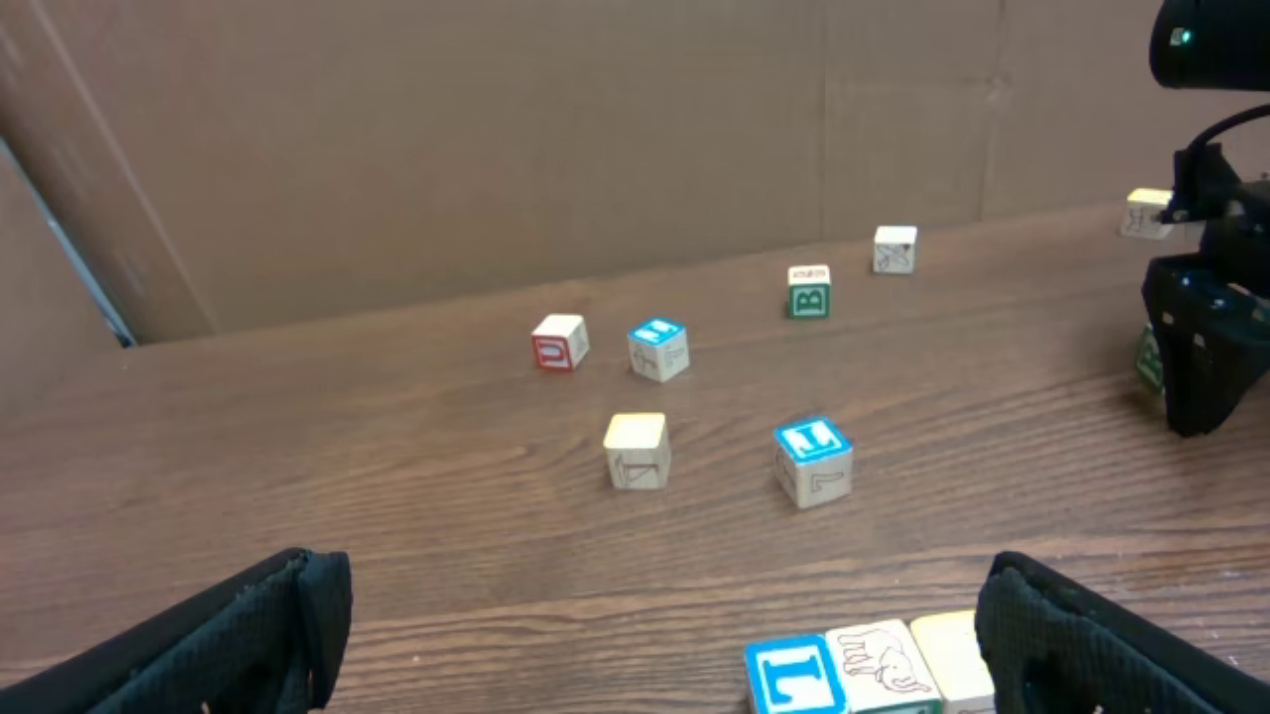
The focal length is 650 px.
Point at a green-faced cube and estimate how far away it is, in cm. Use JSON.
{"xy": [808, 276], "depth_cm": 47.3}
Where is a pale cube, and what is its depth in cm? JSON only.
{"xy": [637, 439], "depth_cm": 34.0}
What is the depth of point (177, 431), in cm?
48.3
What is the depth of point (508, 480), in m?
0.372
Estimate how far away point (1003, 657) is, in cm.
8.8
